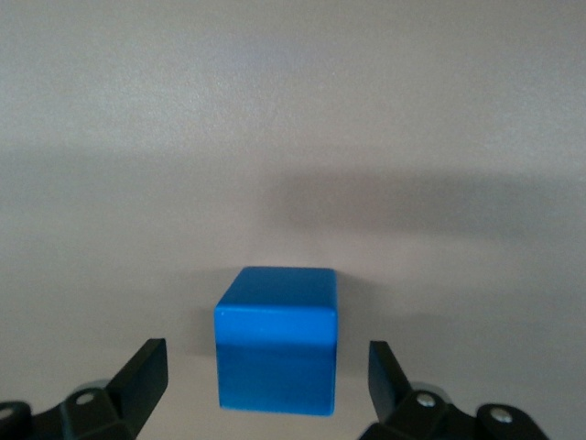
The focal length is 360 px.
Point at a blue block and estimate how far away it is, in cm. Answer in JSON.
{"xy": [277, 338], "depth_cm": 13.8}
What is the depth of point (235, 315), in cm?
13.7
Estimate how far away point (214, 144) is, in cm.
17.5
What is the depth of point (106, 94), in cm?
17.5
